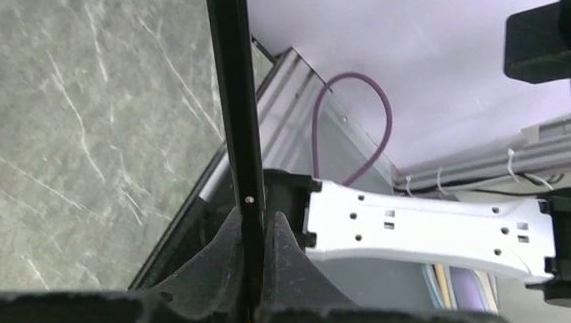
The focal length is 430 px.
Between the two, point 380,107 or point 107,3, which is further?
point 380,107

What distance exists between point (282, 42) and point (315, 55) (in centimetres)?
5.1

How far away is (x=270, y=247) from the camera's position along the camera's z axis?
0.11 m

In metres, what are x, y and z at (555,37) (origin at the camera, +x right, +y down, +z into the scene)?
(0.082, -0.038, 0.131)

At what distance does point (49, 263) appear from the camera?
14.37 inches

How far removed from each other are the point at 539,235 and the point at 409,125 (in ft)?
1.09

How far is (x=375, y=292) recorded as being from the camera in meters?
0.63

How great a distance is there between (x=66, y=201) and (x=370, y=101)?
432mm

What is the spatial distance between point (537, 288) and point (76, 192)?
40.5 cm

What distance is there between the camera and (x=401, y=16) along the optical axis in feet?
1.71

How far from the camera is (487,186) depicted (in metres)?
0.62

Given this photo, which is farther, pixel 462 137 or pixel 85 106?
pixel 462 137

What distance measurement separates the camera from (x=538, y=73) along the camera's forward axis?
13.8 centimetres

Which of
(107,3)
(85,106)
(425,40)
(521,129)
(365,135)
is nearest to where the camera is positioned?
(85,106)

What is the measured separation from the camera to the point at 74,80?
0.41m

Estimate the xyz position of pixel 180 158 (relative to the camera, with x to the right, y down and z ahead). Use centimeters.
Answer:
(-11.4, -0.3, 47.0)

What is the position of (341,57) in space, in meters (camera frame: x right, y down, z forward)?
(0.078, -0.145, 0.606)

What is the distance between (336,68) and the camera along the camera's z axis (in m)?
0.62

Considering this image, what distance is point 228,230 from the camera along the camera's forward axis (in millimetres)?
118

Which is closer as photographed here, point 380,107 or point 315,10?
point 315,10

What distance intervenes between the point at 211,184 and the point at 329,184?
167mm

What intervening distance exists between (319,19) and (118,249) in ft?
1.23

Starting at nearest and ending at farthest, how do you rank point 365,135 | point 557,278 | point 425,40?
point 557,278 < point 425,40 < point 365,135
